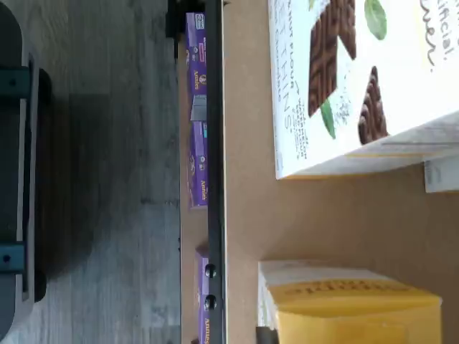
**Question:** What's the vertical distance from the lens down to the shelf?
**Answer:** About 24.7 centimetres

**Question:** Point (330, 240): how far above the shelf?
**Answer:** About 0.0 centimetres

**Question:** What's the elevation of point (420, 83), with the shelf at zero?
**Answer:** About 14.8 centimetres

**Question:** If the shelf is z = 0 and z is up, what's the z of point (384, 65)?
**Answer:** About 13.3 centimetres

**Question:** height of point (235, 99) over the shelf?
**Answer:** About 0.0 centimetres

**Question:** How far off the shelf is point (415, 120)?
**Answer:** About 14.4 centimetres

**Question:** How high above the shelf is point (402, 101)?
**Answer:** About 14.0 centimetres

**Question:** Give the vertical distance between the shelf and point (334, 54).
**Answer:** About 10.0 centimetres

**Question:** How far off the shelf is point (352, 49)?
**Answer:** About 11.5 centimetres

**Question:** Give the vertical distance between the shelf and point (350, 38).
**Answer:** About 11.4 centimetres

